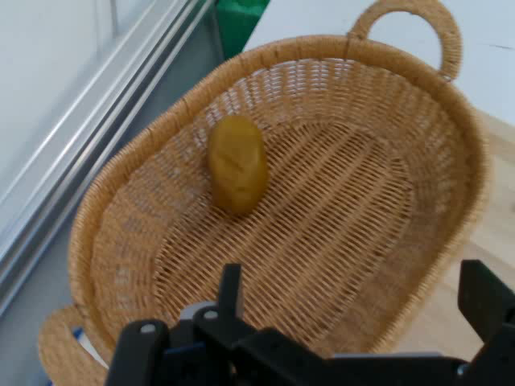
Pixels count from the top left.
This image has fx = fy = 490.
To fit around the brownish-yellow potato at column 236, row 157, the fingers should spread 0.049 metres.
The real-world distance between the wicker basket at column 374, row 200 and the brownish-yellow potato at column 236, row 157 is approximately 0.132 metres.
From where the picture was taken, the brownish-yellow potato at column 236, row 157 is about 0.413 metres away.
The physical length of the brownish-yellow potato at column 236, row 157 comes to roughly 0.089 metres.
